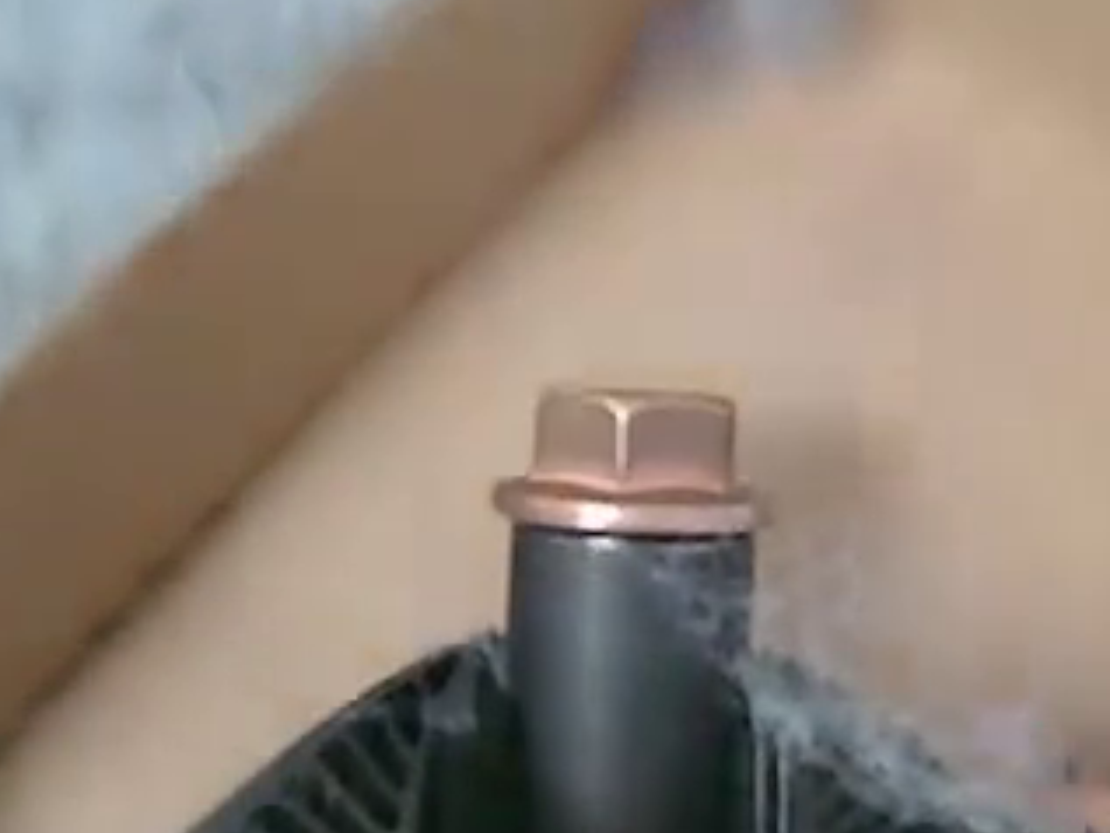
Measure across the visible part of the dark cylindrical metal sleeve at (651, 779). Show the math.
True span ≈ 1.5 cm
Opposite edges: (527, 773), (730, 783)
Apparent span = √((730 − 527)² + (783 − 773)²) = 203 px
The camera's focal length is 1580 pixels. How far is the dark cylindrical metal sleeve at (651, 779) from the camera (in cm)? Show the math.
Distance from the camera = focal length × true span ÷ apparent span = 1580 × 1.5 ÷ 203 = 11.7 cm
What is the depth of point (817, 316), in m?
0.188
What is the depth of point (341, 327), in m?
0.173
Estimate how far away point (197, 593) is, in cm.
17.4
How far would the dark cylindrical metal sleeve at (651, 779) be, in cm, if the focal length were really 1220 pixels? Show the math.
Distance from the camera = focal length × true span ÷ apparent span = 1220 × 1.5 ÷ 203 = 9.0 cm
